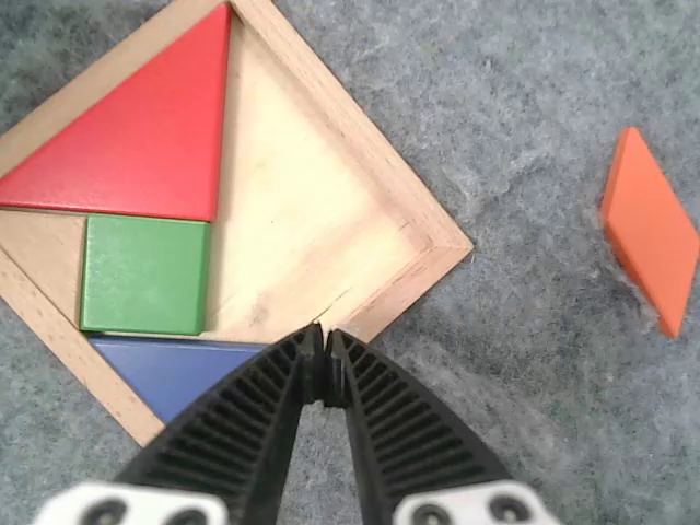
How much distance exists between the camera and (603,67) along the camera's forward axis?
18.0 centimetres

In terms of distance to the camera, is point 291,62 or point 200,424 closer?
point 200,424

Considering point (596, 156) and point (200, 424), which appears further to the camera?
point (596, 156)

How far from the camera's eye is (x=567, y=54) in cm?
17.9

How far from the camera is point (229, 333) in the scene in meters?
0.166

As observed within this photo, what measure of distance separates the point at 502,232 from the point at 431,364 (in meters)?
0.053

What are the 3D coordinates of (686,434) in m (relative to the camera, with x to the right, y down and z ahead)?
(0.125, 0.065, 0.182)

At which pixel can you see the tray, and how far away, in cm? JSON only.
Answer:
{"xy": [372, 153], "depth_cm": 16.9}

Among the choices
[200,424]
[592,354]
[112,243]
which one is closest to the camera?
[200,424]

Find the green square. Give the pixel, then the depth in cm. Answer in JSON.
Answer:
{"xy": [144, 273], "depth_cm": 15.6}

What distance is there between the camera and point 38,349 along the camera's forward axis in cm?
16.2

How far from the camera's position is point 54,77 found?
162mm

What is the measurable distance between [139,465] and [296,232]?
0.098m

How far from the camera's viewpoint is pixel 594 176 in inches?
7.06

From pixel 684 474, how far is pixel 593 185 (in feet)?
0.367

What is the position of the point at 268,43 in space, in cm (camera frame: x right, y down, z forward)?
(-2.6, -7.1, 16.7)

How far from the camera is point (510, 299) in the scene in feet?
0.579

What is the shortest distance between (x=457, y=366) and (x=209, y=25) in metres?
0.142

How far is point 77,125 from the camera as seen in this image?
0.514 feet

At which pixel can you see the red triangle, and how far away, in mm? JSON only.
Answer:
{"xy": [153, 142], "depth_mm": 158}
